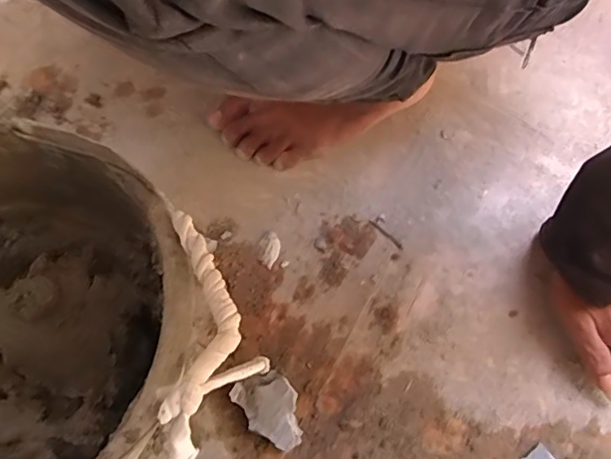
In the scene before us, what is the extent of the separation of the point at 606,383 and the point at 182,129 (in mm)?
440

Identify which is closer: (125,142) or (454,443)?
(454,443)

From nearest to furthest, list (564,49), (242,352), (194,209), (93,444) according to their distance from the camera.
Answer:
1. (93,444)
2. (242,352)
3. (194,209)
4. (564,49)

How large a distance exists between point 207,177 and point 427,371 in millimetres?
269

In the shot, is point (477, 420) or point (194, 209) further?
point (194, 209)

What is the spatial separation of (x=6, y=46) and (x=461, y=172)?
504 millimetres

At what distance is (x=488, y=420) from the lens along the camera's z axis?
0.415m

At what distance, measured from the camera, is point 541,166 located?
0.500 metres

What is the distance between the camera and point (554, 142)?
510 millimetres

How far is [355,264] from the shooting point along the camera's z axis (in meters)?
0.471

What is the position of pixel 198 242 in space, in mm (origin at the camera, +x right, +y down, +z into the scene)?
(-60, 7, 299)

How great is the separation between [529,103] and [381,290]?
25.5 cm

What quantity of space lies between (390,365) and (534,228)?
185 mm

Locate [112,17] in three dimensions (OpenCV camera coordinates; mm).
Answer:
(-66, -73, 183)

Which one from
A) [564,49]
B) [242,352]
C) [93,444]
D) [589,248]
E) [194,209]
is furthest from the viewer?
[564,49]

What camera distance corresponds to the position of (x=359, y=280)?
465 millimetres

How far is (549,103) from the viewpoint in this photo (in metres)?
0.530

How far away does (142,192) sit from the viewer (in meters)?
0.316

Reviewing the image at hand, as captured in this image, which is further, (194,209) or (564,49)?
(564,49)

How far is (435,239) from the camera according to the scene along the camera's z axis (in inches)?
18.83

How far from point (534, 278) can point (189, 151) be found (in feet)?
1.132

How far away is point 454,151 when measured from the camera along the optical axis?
0.513m

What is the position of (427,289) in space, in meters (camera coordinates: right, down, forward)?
(0.107, 0.052, 0.459)
